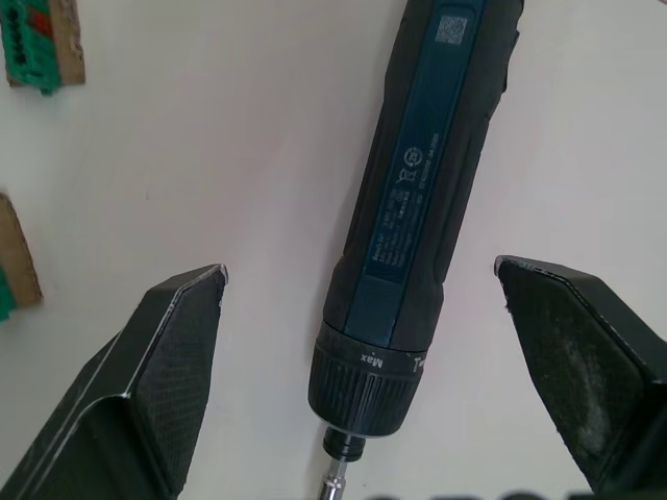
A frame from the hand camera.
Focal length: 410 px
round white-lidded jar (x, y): can't see any round white-lidded jar
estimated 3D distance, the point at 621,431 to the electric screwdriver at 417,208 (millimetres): 77
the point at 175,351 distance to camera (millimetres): 71
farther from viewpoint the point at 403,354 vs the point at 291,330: point at 291,330
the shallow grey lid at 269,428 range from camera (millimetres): not visible
